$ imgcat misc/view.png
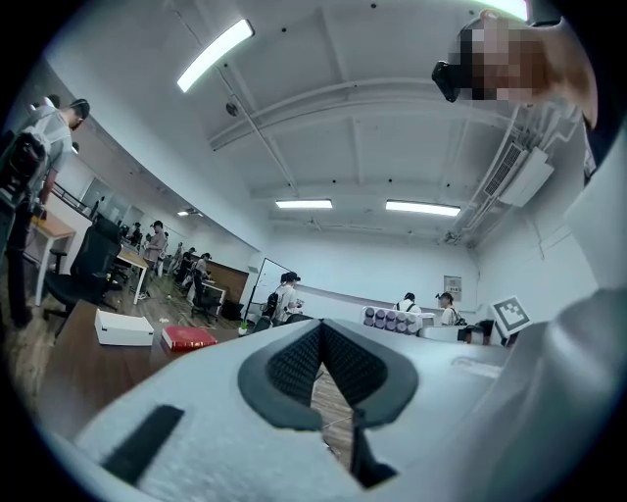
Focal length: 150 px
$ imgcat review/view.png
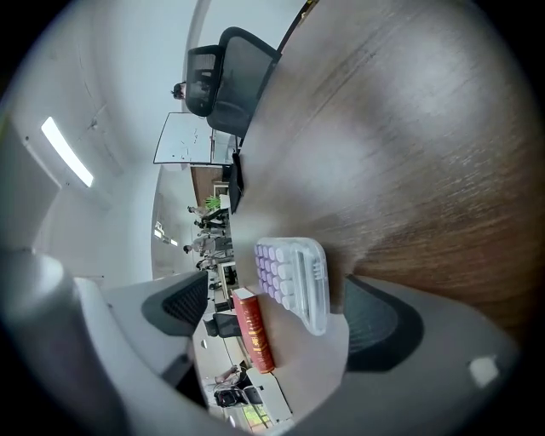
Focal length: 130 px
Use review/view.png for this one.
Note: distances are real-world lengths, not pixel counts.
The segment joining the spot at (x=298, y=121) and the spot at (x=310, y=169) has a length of seven centimetres.
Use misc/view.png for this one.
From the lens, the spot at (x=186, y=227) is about five hundred ninety-three centimetres away.
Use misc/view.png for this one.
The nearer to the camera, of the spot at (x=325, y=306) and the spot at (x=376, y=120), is the spot at (x=376, y=120).
